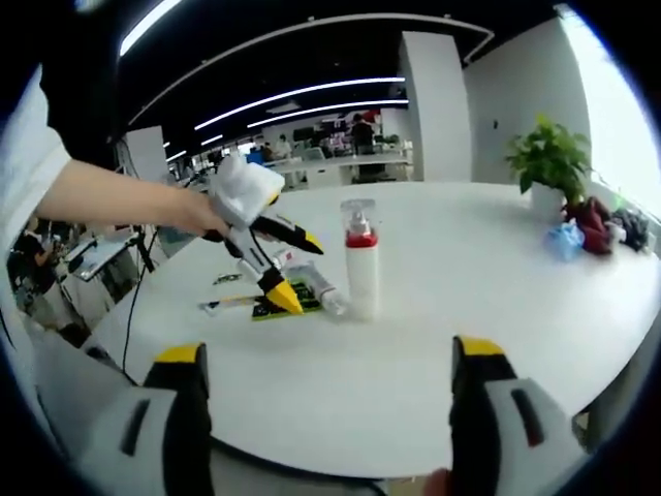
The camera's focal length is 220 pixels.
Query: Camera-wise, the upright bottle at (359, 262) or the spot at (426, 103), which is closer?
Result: The upright bottle at (359, 262).
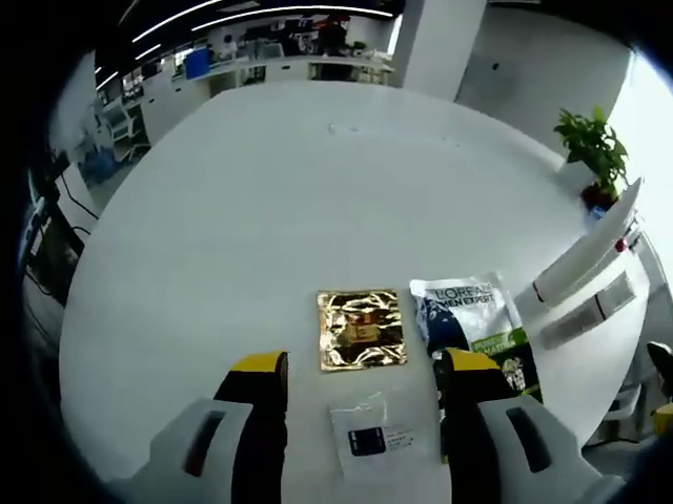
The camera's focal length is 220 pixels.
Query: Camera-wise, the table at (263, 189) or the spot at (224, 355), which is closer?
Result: The spot at (224, 355).
